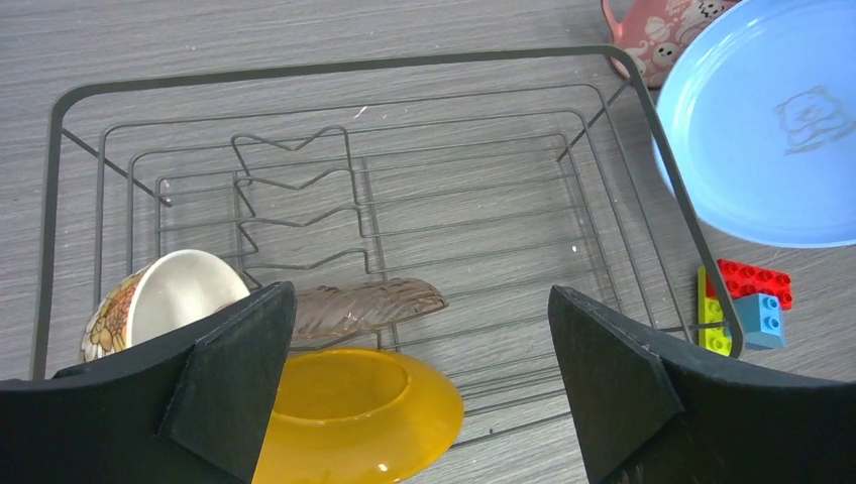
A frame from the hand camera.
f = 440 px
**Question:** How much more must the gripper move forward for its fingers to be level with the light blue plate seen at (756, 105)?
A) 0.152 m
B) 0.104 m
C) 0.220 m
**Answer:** C)

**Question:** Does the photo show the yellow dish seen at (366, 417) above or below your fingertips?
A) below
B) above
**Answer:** A)

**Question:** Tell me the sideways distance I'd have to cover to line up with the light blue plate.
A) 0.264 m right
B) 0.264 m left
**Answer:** A)

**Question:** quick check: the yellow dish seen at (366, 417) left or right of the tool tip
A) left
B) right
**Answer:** A)

